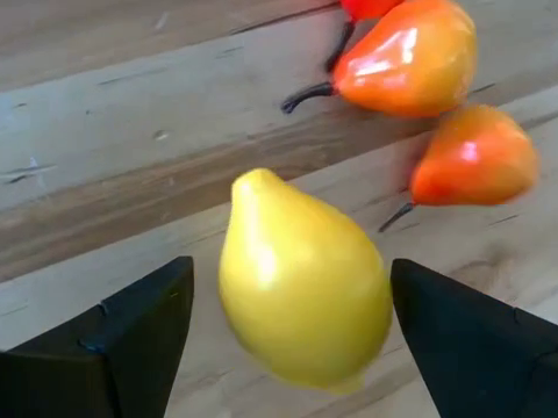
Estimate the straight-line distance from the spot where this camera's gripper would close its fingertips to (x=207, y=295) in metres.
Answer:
0.027

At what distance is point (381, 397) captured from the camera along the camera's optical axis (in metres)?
0.154

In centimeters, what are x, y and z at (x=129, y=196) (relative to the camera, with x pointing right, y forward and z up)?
(-4.1, 10.0, 0.3)

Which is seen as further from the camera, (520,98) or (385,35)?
(520,98)

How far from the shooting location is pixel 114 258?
102 millimetres

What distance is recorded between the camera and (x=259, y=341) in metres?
0.088

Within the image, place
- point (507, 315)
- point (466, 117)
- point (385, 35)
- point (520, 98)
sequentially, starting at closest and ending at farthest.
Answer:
point (507, 315) < point (385, 35) < point (466, 117) < point (520, 98)

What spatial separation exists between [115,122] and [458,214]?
12.5 centimetres

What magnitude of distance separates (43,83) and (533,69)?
0.164 meters

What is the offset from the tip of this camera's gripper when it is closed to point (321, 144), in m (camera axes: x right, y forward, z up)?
(0.010, 0.009, 0.040)

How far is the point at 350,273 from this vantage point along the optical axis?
87 millimetres

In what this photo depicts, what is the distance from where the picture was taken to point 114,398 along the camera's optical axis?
0.190ft

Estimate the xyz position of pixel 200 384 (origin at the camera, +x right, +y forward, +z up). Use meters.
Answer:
(-0.026, 0.121, -0.058)

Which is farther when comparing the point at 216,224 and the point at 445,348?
the point at 216,224

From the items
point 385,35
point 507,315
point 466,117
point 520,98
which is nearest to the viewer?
point 507,315

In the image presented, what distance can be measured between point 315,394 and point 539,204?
0.122 m

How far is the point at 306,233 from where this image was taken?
8.7cm

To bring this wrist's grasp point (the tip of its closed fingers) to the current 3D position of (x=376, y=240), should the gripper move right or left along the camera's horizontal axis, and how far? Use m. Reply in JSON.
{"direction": "right", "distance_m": 0.031}

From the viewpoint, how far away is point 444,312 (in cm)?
7.9

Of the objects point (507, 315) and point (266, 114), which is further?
point (266, 114)

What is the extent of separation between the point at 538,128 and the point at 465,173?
0.214ft

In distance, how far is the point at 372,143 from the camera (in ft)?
0.413

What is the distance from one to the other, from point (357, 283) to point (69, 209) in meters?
0.075

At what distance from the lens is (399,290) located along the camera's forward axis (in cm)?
9.6

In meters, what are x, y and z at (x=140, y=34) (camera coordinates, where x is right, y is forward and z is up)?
(-0.035, 0.093, 0.044)

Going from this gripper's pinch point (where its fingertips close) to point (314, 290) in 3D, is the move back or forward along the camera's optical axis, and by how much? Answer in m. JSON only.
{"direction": "back", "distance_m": 0.026}

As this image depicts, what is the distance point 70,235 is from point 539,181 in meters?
0.176
